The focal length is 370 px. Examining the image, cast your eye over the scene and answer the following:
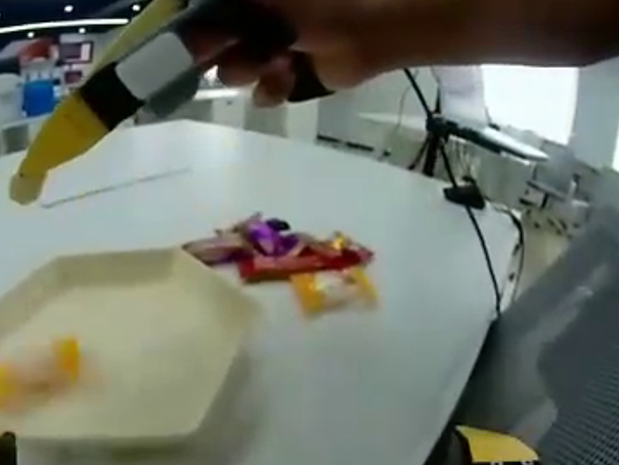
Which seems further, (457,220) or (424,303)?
(457,220)

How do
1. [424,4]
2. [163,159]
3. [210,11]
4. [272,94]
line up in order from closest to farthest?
[210,11] → [424,4] → [272,94] → [163,159]

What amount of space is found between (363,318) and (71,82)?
551.8 cm

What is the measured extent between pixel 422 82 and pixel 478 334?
4.456 meters

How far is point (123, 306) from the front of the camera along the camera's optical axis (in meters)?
0.266

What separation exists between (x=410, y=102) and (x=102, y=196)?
4.671 m

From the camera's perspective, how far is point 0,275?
0.278 metres

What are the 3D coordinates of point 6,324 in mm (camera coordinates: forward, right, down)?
(199, -227, 64)

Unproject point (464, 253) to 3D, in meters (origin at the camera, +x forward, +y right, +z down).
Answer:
(0.479, 0.218, 0.023)

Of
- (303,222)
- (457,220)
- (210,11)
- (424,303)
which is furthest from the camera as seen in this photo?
(457,220)

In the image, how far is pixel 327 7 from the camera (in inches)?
6.57

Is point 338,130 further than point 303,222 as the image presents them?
Yes

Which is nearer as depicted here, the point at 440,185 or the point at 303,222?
the point at 303,222

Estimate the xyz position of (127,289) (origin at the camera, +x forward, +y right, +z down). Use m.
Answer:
(0.286, -0.157, 0.048)

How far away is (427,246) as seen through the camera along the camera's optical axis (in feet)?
1.570

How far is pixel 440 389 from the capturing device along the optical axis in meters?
0.241

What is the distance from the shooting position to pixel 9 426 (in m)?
0.127

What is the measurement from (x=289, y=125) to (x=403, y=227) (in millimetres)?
4142

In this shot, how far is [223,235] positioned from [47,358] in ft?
0.779

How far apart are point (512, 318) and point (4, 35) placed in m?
7.659

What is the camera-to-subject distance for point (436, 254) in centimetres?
45.8

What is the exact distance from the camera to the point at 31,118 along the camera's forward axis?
1778 mm

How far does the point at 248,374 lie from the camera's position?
23.1 centimetres
